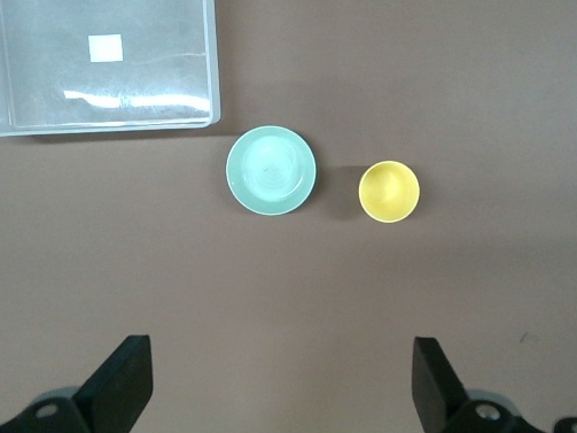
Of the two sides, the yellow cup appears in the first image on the right.
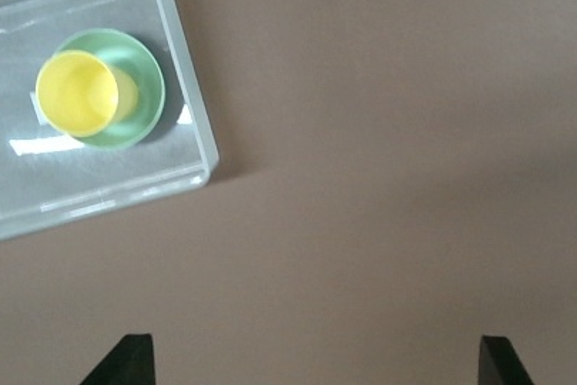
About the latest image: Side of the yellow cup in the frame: left.
